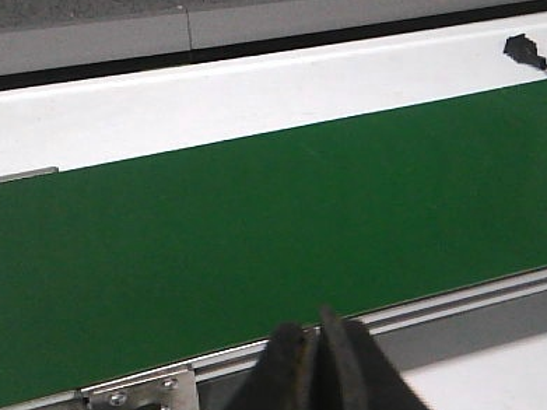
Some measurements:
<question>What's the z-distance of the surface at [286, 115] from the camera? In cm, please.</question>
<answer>56.0 cm.</answer>
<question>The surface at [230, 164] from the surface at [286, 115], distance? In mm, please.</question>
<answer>148 mm.</answer>
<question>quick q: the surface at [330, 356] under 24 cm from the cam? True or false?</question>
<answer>True.</answer>
